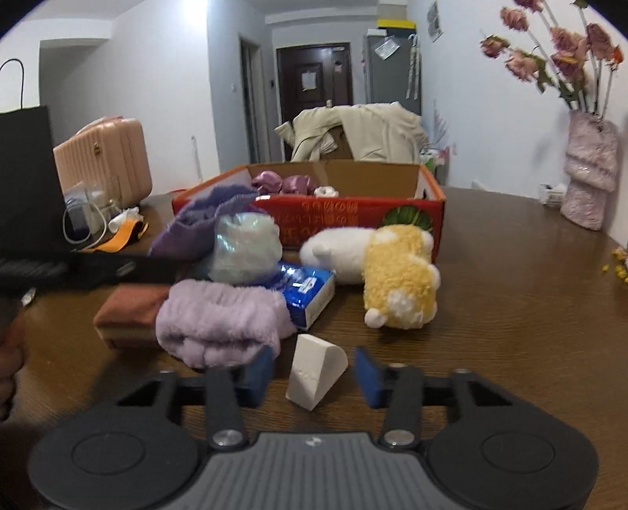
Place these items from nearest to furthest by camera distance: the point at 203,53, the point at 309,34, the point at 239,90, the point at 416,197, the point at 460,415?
1. the point at 460,415
2. the point at 416,197
3. the point at 203,53
4. the point at 239,90
5. the point at 309,34

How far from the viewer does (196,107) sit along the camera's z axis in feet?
7.41

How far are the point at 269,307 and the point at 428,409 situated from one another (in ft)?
0.39

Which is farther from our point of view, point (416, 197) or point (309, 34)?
point (309, 34)

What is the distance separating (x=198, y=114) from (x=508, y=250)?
288.1cm

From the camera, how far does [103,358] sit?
20.0cm

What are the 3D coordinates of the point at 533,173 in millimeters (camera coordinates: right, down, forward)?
(703, -353, 697)

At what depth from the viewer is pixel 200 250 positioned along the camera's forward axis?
0.24 m

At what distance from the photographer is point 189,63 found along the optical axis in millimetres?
1996

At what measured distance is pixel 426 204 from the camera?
0.881 ft

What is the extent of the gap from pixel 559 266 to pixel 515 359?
209mm

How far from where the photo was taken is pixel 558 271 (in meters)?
0.27

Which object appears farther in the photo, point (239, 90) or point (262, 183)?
point (239, 90)

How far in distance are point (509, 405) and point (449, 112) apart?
2069 millimetres

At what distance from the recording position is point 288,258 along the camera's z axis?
323mm

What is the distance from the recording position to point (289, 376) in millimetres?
170

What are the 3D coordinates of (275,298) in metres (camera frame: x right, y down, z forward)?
(-0.028, 0.010, 0.200)

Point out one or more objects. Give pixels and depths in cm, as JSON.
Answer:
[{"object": "brown wooden worktop", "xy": [510, 314], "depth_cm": 21.9}, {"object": "white foam wedge", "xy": [316, 371], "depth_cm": 16.0}]
